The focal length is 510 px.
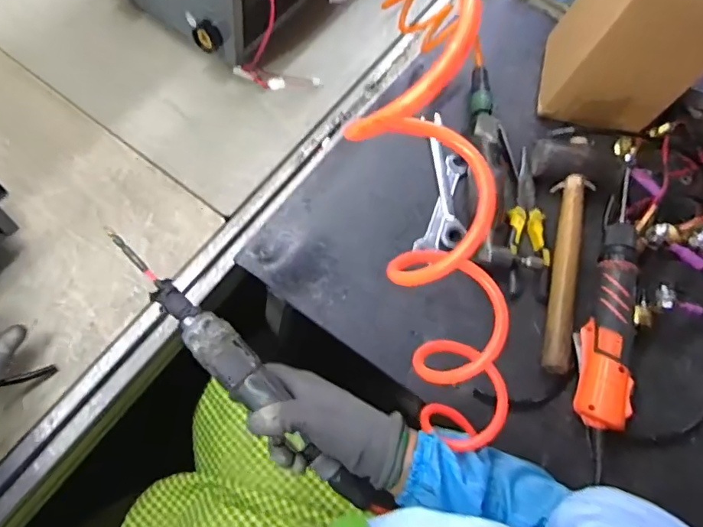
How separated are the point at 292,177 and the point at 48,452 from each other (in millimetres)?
414

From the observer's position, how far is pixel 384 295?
1.966ft

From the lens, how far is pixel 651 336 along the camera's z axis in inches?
24.34

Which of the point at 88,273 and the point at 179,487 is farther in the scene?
the point at 179,487

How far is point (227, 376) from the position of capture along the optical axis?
0.44 metres

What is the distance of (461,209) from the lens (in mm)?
647

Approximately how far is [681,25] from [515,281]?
12.41 inches

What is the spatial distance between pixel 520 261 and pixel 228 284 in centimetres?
34.7

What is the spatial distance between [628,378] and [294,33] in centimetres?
60.4

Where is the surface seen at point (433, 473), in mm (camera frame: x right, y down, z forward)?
(63, 169, 422)

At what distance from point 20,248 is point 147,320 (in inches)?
7.19

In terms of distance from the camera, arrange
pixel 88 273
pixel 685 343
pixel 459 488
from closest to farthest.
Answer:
pixel 459 488
pixel 88 273
pixel 685 343

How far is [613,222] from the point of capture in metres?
0.65

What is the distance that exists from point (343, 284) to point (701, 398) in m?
0.41

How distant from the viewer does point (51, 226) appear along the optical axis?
57.2 centimetres

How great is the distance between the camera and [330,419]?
1.390 ft

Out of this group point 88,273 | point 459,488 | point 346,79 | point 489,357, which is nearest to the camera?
point 489,357

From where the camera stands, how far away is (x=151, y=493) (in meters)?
0.64

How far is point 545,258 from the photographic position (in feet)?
2.07

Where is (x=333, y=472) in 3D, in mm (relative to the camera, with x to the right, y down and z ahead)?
(-18, 182, 446)

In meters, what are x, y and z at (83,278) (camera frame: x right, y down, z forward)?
(-0.308, 0.018, 0.550)

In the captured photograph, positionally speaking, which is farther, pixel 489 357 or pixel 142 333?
pixel 142 333

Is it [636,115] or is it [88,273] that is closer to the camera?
[88,273]
